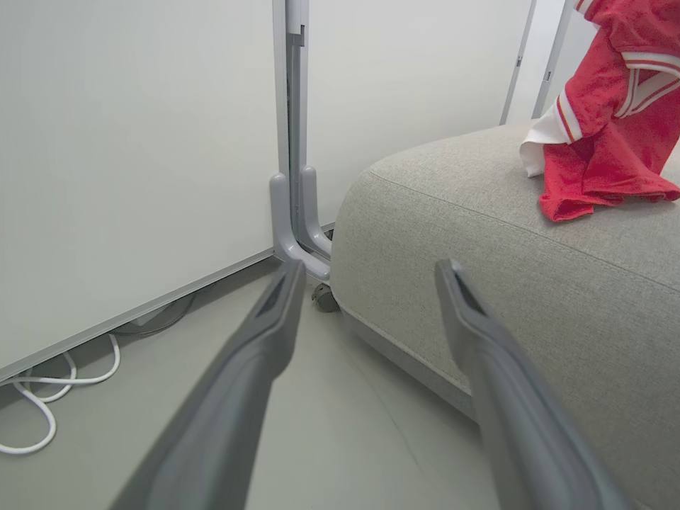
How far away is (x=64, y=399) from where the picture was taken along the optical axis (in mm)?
550

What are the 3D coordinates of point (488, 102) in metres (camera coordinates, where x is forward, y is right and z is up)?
(1.229, 0.559, 0.579)

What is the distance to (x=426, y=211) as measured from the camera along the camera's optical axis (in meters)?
0.399

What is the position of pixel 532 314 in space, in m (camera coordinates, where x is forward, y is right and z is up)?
(0.324, 0.190, -0.060)

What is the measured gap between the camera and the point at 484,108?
48.20 inches

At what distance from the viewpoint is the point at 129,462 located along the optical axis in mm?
477

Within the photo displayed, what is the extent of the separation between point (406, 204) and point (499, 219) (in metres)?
0.114

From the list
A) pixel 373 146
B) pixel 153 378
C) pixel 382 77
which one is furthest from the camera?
pixel 373 146

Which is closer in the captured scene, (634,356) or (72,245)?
(634,356)

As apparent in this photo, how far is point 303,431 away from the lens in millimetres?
510

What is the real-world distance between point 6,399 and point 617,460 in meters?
0.797

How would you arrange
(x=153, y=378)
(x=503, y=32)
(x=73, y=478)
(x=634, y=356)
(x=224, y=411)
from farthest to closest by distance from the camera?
1. (x=503, y=32)
2. (x=153, y=378)
3. (x=73, y=478)
4. (x=634, y=356)
5. (x=224, y=411)

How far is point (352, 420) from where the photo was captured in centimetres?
52.5

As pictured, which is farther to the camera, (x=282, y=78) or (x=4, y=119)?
(x=282, y=78)

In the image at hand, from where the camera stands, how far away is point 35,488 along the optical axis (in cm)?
44.7

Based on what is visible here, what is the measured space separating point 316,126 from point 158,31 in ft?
1.070

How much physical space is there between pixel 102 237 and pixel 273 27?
421mm

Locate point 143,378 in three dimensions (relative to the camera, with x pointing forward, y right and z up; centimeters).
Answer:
(58.7, -31.1, -19.7)

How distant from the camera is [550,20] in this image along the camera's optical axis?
1101 millimetres

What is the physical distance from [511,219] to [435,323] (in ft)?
0.512

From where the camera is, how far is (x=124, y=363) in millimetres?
610

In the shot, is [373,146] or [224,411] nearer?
[224,411]

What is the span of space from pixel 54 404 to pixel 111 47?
506mm
